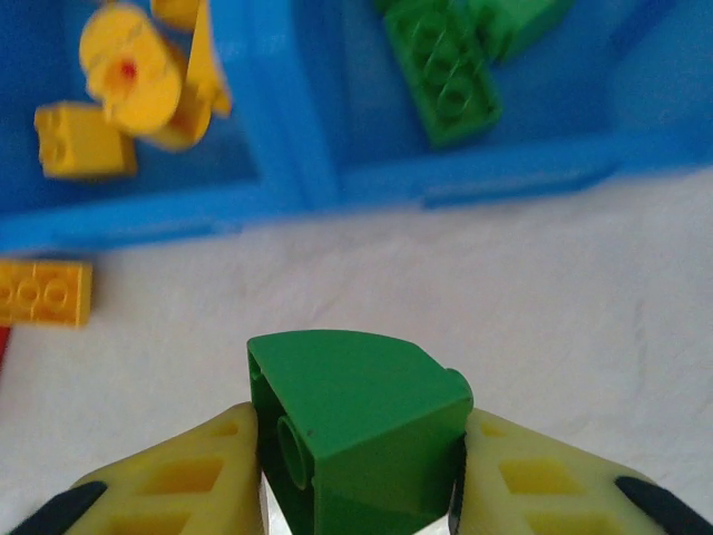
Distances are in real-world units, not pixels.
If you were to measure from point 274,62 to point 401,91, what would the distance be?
118 mm

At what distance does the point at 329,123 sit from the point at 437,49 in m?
0.08

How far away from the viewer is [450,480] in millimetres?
79

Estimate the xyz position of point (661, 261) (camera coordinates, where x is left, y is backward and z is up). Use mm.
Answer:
(-147, -206, 4)

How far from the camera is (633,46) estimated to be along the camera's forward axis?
0.18m

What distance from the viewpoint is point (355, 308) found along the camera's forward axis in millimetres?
223

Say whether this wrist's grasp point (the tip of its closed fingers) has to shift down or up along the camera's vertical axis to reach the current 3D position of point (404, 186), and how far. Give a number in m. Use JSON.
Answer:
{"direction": "up", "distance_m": 0.066}

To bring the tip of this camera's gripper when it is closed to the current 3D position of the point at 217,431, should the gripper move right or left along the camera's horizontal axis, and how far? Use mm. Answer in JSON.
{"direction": "left", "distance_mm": 26}

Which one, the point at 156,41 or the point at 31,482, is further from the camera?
the point at 31,482

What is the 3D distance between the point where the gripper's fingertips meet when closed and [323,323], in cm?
13.3

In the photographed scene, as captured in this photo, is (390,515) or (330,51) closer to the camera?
(390,515)

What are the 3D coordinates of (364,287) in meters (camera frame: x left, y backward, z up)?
(-0.007, -0.223, -0.009)

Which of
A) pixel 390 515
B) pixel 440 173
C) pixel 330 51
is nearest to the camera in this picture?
pixel 390 515

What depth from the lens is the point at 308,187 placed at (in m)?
0.16

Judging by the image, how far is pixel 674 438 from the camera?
0.665 ft

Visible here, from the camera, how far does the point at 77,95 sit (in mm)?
239

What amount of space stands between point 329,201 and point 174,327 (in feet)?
0.41

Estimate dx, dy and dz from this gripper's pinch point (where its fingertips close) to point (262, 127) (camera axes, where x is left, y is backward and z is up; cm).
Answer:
(2.9, -4.3, 7.9)

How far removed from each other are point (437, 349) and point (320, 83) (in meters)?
0.13

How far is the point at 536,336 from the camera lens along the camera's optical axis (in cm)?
21.2

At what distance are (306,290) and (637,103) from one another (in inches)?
6.72

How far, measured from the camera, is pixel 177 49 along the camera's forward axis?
21.6 centimetres

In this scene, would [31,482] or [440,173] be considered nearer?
[440,173]

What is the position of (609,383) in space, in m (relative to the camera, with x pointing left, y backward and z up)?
(-0.123, -0.207, -0.055)

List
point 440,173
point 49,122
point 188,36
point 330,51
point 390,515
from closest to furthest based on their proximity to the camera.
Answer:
point 390,515 → point 440,173 → point 330,51 → point 49,122 → point 188,36

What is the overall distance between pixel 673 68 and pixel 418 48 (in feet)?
0.33

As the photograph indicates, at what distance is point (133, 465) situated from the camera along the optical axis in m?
0.07
